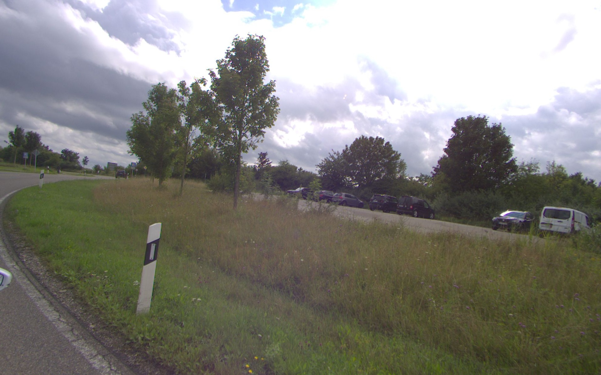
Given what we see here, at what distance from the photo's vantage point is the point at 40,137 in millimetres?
61804

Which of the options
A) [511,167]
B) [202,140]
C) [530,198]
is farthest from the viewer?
[511,167]

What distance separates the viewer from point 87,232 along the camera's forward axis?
24.7 ft

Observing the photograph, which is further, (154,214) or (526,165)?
(526,165)

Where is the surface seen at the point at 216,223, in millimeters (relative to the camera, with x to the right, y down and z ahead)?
(-2680, 830, 9713)

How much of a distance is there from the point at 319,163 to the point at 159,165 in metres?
32.5

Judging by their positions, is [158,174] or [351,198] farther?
[351,198]

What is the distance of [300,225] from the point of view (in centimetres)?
1030

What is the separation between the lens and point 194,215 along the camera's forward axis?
33.5 ft

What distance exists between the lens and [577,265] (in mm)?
5310

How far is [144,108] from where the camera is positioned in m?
22.4

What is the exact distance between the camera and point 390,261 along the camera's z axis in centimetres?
610

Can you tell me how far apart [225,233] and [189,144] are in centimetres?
1207

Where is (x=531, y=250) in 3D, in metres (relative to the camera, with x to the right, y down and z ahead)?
(5.16, 1.19, 6.96)

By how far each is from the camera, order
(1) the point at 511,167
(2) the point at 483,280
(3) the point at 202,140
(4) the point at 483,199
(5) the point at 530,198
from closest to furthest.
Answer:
(2) the point at 483,280, (3) the point at 202,140, (4) the point at 483,199, (5) the point at 530,198, (1) the point at 511,167

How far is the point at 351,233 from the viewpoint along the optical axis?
8927mm

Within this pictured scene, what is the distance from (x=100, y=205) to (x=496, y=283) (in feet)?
46.6

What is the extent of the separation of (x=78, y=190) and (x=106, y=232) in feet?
44.7

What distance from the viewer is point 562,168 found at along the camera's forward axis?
29.8 m

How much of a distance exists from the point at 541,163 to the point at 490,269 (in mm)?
30796

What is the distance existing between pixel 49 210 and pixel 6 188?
26.4 feet

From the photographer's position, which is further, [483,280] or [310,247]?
[310,247]

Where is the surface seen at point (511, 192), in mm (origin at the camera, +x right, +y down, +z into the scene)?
(20981, -274, 30925)
